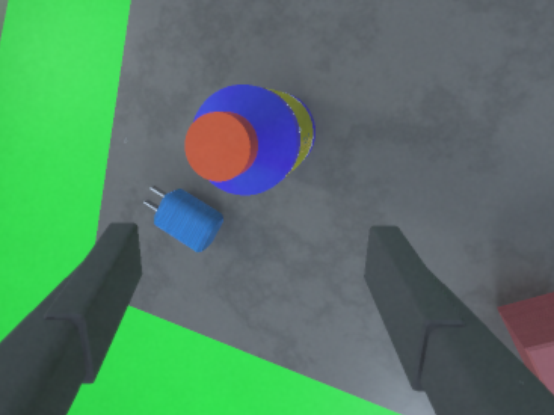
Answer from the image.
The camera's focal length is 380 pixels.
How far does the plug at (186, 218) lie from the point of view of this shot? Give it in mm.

269 mm

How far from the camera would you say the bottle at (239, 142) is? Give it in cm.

15.6 cm

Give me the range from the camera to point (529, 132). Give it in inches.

9.4 in

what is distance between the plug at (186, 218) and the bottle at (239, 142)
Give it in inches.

5.0 in

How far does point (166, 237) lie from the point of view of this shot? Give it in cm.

30.9 cm

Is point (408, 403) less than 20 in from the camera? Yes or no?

yes

